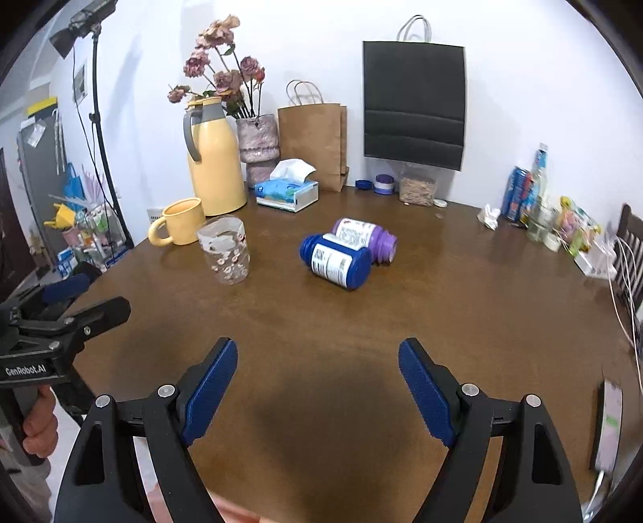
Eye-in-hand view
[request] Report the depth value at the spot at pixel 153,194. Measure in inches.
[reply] Approximately 43 inches.
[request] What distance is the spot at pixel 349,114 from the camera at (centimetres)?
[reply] The spot at pixel 349,114 sits about 61 centimetres away.
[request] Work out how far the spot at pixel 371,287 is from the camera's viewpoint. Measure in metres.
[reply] I'd say 0.36 metres.
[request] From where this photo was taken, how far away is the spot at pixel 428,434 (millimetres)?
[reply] It's 184 millimetres away.
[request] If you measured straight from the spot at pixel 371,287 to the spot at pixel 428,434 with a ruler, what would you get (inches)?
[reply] About 9 inches, straight-line.
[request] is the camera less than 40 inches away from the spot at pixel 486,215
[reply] yes
